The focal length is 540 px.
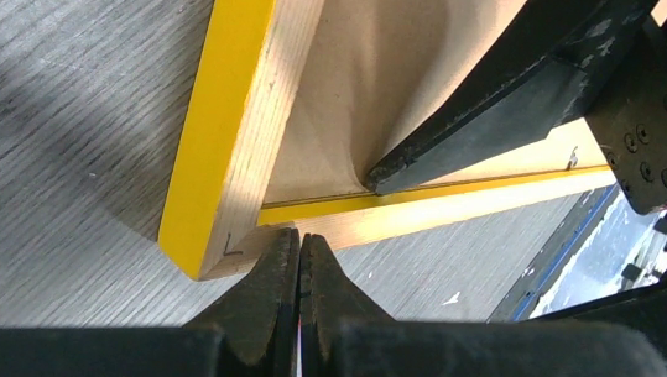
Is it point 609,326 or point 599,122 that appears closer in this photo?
point 609,326

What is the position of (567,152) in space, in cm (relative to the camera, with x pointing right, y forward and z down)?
(14.9, 34.9, -2.3)

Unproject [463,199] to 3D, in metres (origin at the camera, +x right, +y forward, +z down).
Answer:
(0.056, 0.235, 0.005)

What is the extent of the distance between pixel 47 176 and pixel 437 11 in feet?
0.42

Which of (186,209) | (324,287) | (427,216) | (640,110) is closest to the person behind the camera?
(324,287)

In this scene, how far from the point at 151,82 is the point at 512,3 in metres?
0.15

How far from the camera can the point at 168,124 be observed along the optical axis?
12.8cm

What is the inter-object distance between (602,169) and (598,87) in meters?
0.27

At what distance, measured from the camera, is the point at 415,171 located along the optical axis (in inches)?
6.93

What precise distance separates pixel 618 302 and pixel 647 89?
61 mm

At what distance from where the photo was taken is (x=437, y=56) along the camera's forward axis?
0.615 ft

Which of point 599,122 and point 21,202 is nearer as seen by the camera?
point 21,202

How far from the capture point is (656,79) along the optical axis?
0.14 m

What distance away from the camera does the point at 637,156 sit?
0.531 feet

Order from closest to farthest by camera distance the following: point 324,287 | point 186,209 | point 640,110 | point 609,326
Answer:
point 609,326 → point 324,287 → point 186,209 → point 640,110

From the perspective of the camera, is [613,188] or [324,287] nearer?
[324,287]

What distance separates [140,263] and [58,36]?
66mm

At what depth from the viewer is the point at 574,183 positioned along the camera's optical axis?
0.37 m

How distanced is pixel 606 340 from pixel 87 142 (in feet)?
0.36

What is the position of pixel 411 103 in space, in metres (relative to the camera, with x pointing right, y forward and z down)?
(0.027, 0.188, -0.030)

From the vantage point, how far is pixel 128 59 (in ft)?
0.37

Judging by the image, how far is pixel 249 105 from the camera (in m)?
0.12

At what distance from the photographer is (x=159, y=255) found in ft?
0.48
